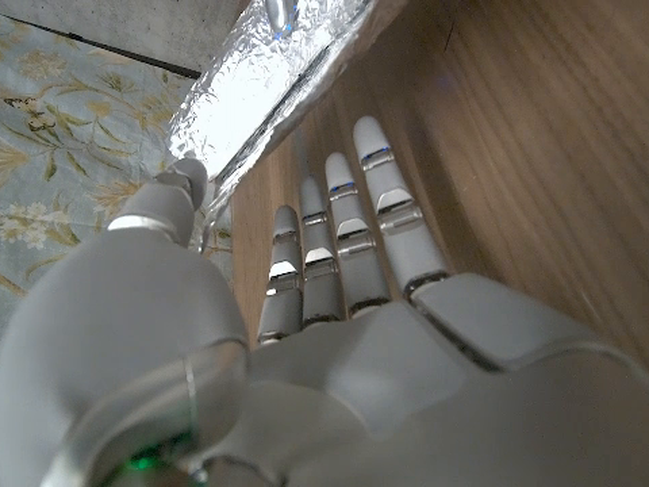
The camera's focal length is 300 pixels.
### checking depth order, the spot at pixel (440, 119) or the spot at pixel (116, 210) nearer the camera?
spot at pixel (440, 119)

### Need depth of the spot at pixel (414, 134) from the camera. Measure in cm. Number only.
26.5

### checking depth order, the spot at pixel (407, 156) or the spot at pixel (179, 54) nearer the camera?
spot at pixel (407, 156)

